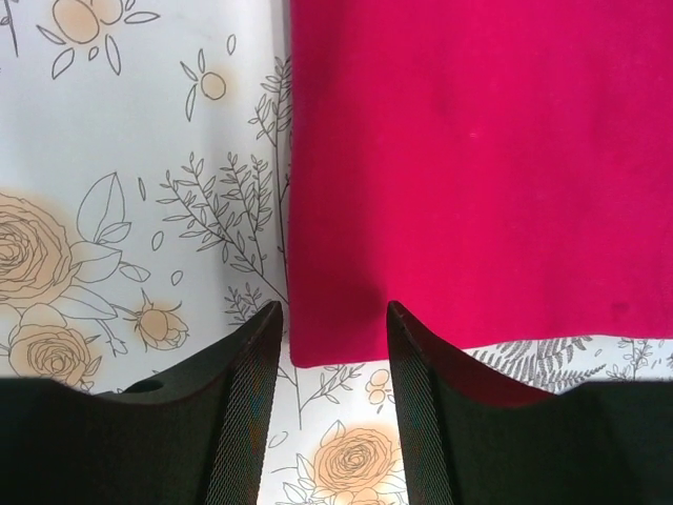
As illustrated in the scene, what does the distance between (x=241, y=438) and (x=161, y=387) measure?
0.022m

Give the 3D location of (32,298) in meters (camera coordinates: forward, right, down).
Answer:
(0.143, -0.107, 0.014)

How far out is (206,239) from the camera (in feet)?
0.500

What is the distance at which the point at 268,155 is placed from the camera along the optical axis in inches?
5.86

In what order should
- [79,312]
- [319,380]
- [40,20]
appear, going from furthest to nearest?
[319,380], [79,312], [40,20]

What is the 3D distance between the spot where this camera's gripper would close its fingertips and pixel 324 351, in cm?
2.9

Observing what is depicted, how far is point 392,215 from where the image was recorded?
159 mm

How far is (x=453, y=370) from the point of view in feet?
0.279

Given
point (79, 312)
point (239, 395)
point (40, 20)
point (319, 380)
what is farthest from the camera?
point (319, 380)

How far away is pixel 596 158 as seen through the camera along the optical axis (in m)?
0.173

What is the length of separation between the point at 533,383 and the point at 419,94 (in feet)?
0.541

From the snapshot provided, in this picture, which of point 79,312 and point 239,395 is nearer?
point 239,395

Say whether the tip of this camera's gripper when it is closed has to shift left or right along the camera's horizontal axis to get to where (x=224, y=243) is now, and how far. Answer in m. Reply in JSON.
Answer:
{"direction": "left", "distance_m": 0.041}

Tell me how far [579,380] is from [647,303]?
0.057 meters

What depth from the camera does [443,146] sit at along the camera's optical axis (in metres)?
0.157

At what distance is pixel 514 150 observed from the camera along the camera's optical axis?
16.4cm

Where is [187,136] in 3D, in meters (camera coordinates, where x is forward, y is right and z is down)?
(0.140, -0.051, -0.041)

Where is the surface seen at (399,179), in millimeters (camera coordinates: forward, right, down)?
(156, 23, -29)

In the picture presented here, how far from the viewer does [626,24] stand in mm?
158

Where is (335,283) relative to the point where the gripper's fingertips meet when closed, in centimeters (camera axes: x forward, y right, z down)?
(1.3, 0.1, -0.9)

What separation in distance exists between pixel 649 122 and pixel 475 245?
9.0 cm

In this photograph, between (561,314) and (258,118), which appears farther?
(561,314)

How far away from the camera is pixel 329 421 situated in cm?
19.3

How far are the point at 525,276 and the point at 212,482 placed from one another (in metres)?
0.158

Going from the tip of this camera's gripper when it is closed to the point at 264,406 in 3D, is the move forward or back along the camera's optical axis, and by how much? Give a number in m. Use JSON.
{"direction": "back", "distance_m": 0.037}

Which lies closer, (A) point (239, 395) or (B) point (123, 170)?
(A) point (239, 395)

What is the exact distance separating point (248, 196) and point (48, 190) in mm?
65
